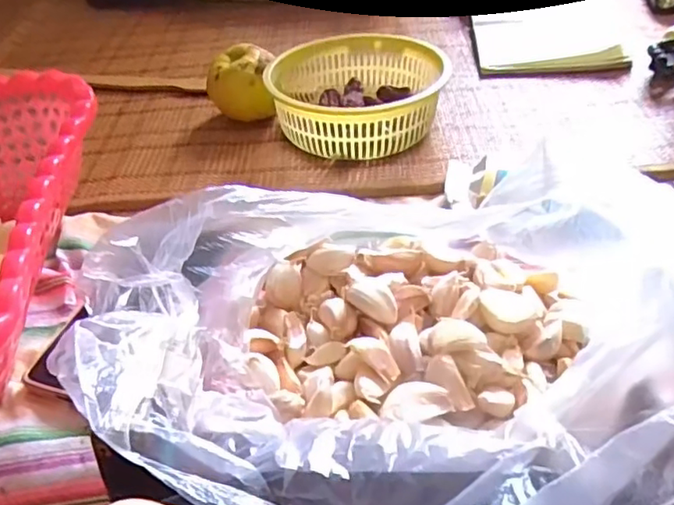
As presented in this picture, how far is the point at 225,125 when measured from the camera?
569mm

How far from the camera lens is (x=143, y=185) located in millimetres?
495

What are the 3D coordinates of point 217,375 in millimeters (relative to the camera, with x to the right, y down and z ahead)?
(-62, 63, 312)

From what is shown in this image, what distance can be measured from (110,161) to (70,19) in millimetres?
400

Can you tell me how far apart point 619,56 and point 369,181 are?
0.294 m

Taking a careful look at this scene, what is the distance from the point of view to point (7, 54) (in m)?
0.741

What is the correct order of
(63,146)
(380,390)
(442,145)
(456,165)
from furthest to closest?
1. (442,145)
2. (456,165)
3. (63,146)
4. (380,390)

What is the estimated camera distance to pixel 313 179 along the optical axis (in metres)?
0.490

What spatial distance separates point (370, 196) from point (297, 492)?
11.54 inches

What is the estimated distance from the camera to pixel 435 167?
49.2 centimetres

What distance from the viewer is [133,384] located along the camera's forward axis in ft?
0.771

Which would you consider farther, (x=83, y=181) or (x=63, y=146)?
(x=83, y=181)

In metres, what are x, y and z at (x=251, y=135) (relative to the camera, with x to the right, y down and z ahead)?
(-0.078, -0.106, 0.551)

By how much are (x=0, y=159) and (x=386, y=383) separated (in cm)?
36.8

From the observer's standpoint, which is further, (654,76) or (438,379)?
(654,76)

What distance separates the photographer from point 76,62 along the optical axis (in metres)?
0.707

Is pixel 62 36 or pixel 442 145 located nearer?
pixel 442 145

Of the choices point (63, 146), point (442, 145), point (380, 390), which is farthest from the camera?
point (442, 145)

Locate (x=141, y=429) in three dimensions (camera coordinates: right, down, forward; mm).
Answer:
(-72, 65, 221)

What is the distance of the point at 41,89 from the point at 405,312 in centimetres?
33.6

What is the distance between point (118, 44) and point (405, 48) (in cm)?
38.8

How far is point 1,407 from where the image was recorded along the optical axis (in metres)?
0.344

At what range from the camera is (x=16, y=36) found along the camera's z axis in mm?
783
